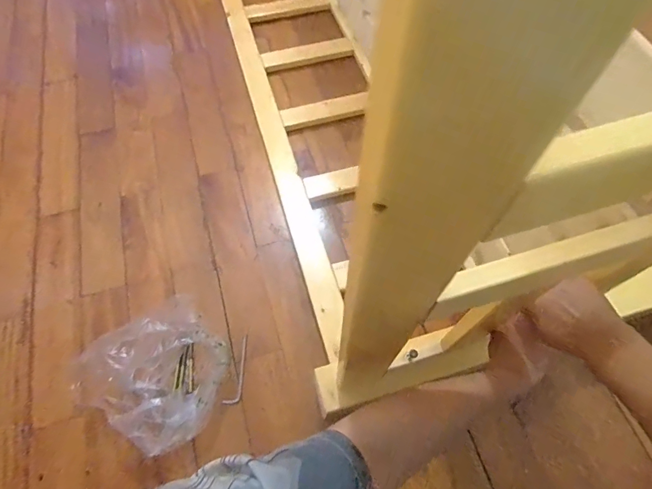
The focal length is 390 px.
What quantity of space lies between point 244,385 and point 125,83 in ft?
2.749

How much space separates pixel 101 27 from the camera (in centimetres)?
113.4

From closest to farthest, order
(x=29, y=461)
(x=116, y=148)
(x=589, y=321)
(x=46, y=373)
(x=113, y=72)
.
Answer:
1. (x=589, y=321)
2. (x=29, y=461)
3. (x=46, y=373)
4. (x=116, y=148)
5. (x=113, y=72)

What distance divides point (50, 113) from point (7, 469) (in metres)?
0.781

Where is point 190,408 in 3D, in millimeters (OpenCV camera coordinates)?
(-222, 268, 641)

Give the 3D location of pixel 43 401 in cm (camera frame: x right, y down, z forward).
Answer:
(-49.9, 27.8, 69.3)

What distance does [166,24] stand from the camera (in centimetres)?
114.9

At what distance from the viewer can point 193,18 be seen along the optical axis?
3.847 feet

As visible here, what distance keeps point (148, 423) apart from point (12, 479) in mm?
233

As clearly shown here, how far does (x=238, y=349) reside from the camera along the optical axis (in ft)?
2.371

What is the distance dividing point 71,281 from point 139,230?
16.4cm

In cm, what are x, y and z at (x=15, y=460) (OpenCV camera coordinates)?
(-51.4, 35.8, 64.9)

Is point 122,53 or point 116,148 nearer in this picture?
point 116,148

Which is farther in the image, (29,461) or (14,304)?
(14,304)

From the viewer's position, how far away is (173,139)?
948mm

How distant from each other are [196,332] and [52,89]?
2.689 ft

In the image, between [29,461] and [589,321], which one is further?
[29,461]

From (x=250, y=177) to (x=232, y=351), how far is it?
398 mm

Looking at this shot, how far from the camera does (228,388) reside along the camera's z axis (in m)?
0.696

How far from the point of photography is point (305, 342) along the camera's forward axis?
2.409 feet

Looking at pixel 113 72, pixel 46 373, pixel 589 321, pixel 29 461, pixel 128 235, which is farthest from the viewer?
pixel 113 72

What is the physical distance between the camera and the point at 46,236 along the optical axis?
829 mm

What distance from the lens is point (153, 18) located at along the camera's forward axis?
3.833 ft
